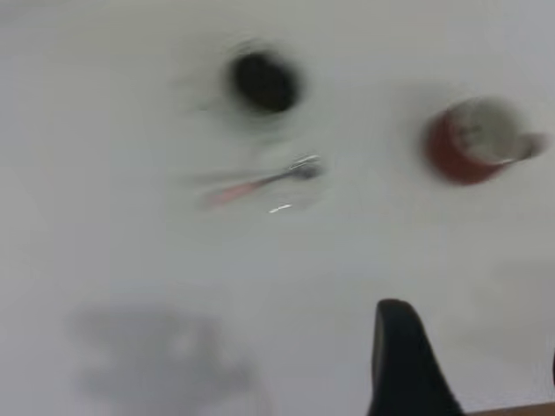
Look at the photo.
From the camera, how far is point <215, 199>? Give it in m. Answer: It's about 0.598 m away.
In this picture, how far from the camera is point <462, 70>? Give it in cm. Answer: Looks like 69.1 cm.
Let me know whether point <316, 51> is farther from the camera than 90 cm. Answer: No.
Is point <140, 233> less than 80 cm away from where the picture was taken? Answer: Yes.
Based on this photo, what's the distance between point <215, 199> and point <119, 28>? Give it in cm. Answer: Around 22.1 cm, point to point.
